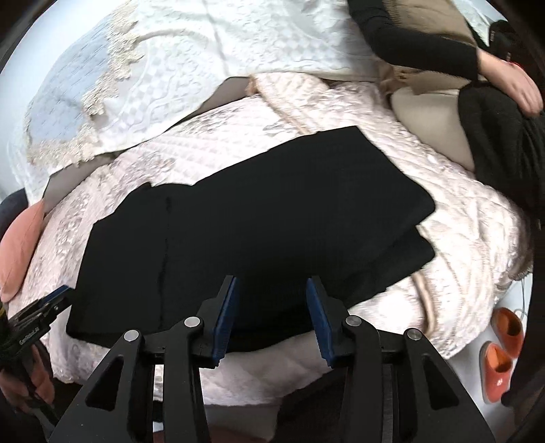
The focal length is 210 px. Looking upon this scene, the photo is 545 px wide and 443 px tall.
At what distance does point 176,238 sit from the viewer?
19.7 centimetres

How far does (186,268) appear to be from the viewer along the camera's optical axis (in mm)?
175

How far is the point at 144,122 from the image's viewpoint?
461mm

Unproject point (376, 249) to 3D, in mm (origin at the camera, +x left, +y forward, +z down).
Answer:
(-78, 141, 16)

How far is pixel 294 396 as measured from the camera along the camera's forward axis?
0.12m

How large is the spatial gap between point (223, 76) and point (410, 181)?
0.50 metres

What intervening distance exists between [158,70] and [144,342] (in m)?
0.62

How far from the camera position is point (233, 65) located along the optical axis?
40.4cm

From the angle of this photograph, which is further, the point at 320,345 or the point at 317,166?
the point at 317,166

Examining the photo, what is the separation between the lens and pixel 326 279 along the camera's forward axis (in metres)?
0.14

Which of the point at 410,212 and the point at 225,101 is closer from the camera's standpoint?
the point at 410,212

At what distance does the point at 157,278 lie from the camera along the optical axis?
0.580 feet

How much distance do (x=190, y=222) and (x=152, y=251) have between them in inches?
2.16

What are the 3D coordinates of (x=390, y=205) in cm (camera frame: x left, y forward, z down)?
(-9.8, 15.1, -1.9)

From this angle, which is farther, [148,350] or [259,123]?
[259,123]

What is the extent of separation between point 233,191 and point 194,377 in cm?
18.5

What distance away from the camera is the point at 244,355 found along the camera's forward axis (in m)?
0.14

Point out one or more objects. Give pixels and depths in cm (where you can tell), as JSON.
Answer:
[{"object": "pants", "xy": [259, 222], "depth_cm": 18.1}, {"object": "pink cushion", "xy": [17, 249]}]
